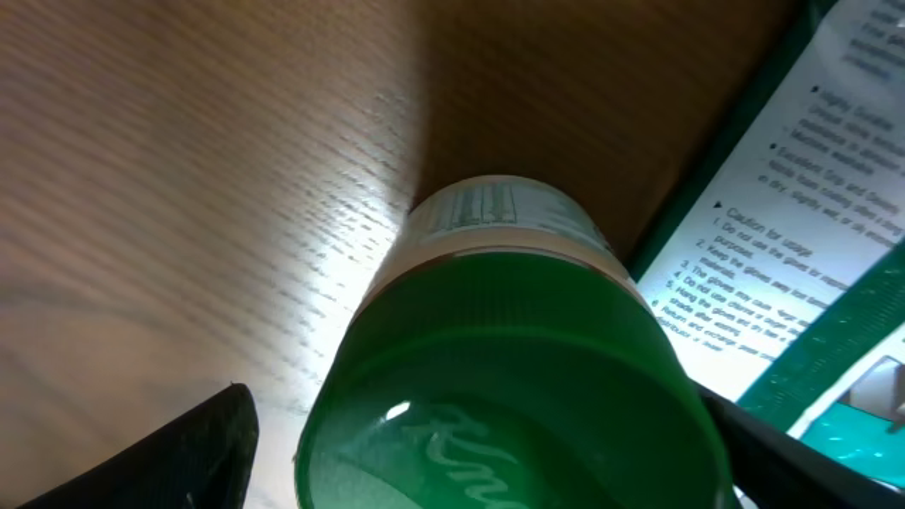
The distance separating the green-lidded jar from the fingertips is 0.04 metres.
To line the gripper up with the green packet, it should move 0.08 metres right and 0.02 metres up.
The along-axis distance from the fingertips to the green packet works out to 0.04 metres.
